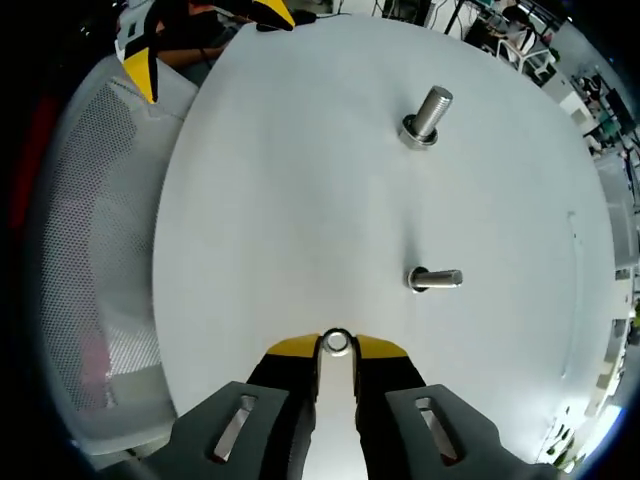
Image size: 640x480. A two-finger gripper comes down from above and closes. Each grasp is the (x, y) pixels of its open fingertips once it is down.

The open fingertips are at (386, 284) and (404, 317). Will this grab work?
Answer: No

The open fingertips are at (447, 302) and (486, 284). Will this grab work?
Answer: No

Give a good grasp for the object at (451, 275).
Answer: [[404, 246], [453, 308]]

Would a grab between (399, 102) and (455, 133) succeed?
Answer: Yes

